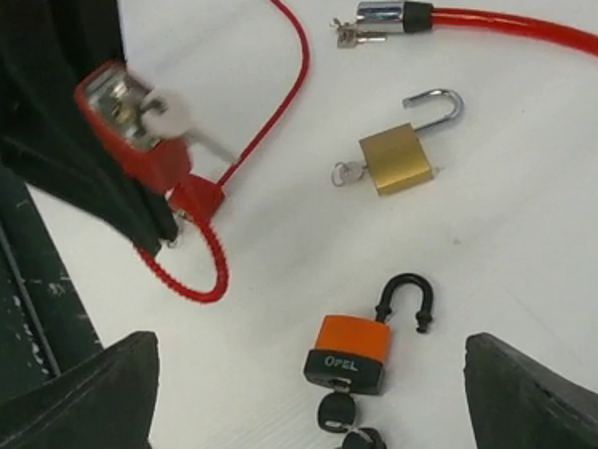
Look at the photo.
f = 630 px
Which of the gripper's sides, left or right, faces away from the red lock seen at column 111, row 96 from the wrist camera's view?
right

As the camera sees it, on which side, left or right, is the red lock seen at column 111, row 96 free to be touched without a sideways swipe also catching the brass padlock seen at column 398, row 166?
left

